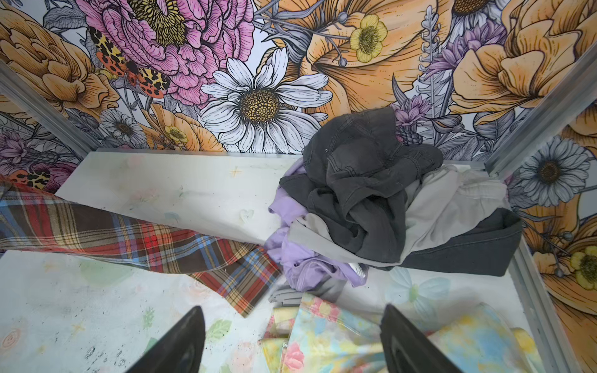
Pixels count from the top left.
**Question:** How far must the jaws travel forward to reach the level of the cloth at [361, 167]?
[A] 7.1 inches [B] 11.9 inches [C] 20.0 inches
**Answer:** B

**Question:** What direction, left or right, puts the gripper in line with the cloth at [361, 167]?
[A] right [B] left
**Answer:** A

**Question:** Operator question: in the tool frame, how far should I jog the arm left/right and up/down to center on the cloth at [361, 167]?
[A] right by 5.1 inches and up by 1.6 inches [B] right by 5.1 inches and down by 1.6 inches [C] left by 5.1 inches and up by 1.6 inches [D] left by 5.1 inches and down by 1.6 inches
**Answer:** B

